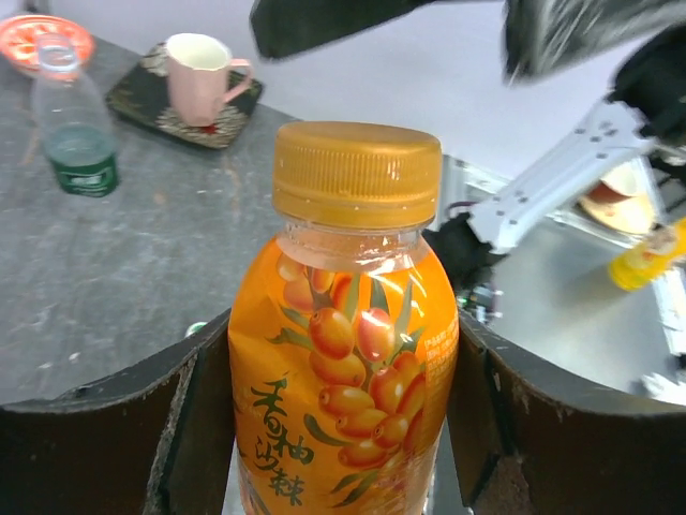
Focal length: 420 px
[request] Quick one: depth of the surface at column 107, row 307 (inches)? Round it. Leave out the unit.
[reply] 19
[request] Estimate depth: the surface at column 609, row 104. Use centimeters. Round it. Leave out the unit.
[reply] 42
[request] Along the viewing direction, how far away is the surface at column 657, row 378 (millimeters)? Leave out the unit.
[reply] 659
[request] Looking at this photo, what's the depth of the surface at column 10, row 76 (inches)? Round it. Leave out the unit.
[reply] 24
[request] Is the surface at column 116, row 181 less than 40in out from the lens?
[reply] yes
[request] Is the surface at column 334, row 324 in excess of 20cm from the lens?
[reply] no
